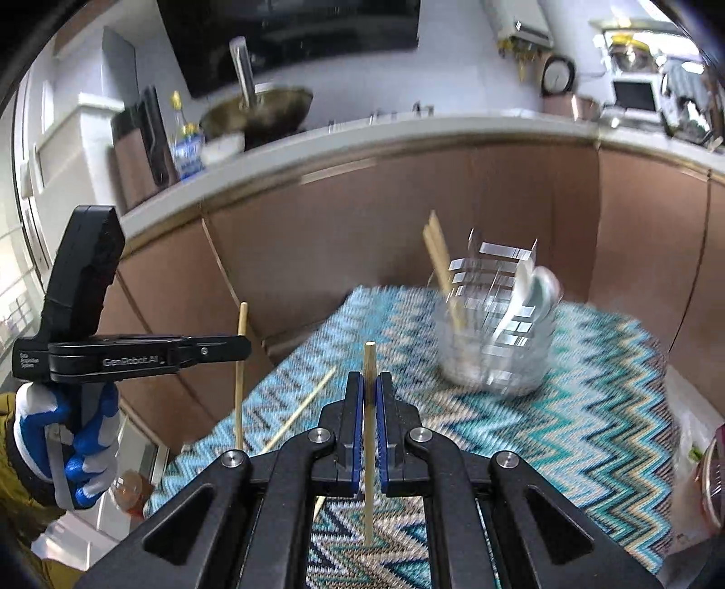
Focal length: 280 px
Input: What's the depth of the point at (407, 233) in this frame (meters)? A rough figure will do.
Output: 0.58 meters
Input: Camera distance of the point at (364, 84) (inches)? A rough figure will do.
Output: 33 inches
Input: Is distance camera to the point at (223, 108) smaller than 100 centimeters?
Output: yes
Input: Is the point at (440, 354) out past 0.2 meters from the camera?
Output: yes
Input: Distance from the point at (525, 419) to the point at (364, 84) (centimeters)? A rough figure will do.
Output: 117 centimeters
